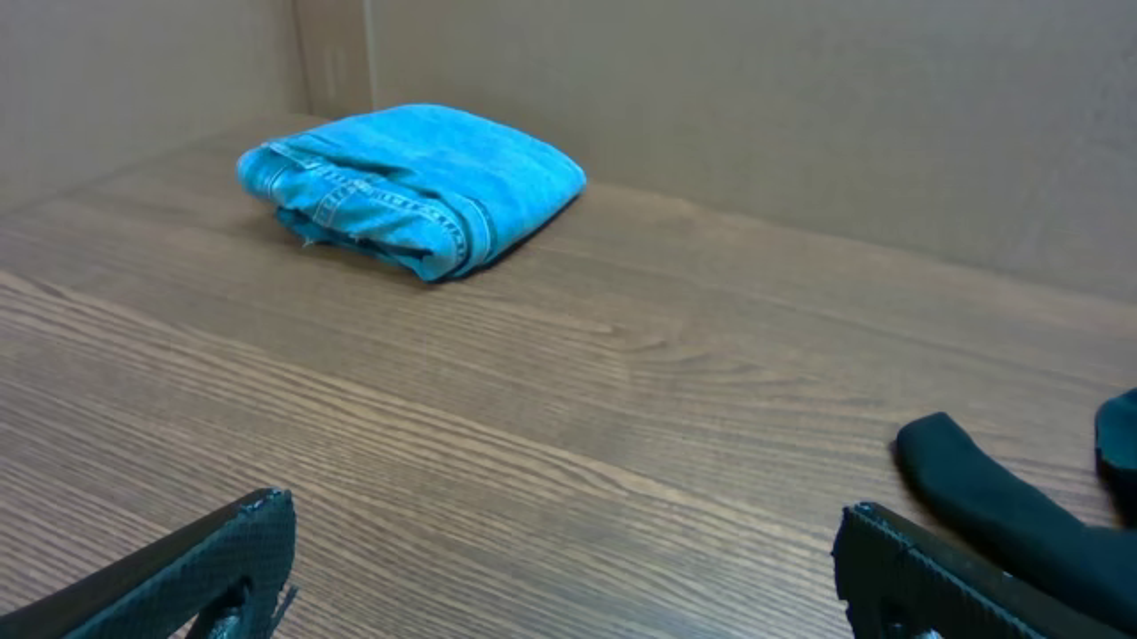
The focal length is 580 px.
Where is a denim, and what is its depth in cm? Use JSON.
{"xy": [413, 183], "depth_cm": 42.8}
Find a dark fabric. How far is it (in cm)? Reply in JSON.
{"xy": [1072, 558], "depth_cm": 26.7}
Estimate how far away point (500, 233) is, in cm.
43.9
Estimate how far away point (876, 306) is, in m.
0.478
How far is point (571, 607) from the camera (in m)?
0.245
